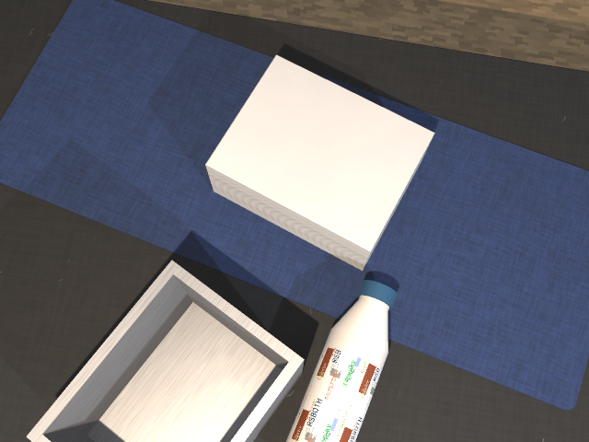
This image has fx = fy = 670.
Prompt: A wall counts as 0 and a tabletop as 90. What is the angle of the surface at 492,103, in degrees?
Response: 90

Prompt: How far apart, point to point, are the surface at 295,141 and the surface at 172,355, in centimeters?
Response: 21

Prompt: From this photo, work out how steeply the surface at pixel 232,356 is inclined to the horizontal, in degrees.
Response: 0

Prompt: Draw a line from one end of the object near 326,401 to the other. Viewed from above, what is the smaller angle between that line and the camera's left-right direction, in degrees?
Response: 67

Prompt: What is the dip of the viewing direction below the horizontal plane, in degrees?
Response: 72

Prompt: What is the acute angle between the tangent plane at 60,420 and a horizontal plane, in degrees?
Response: 89

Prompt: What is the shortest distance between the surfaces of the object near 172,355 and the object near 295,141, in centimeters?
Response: 9

